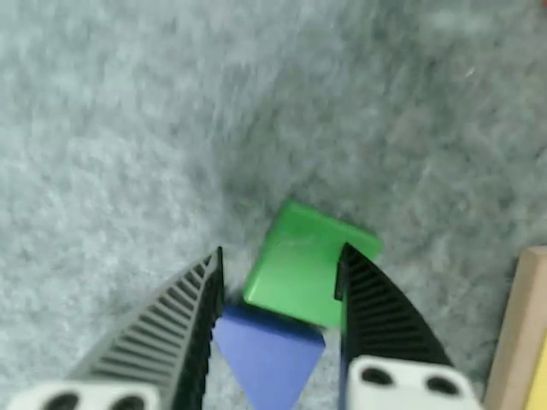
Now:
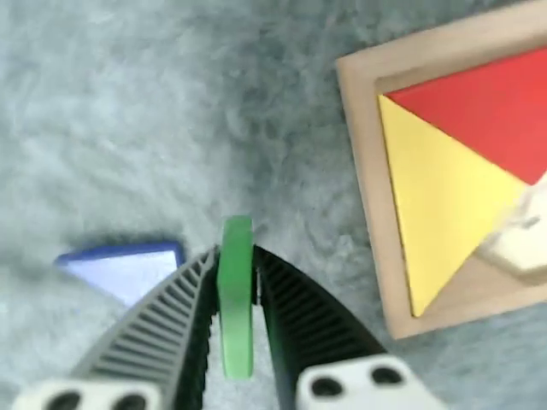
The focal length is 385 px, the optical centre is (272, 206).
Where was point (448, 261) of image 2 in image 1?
out of view
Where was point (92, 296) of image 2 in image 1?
hidden
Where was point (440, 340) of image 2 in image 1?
out of view
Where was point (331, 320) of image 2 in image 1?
on the gripper
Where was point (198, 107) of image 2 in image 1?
[417, 217]
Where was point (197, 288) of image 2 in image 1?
on the gripper
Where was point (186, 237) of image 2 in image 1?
[328, 333]
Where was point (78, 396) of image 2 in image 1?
on the gripper
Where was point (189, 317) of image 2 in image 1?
on the gripper
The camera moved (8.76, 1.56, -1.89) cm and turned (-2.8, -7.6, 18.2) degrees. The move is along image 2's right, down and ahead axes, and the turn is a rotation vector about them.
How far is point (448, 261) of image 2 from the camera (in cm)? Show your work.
In image 1: out of view, so can't triangulate
Depth ≈ 16.0 cm
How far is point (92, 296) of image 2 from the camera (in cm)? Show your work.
In image 1: hidden, so can't triangulate
Depth ≈ 17.1 cm
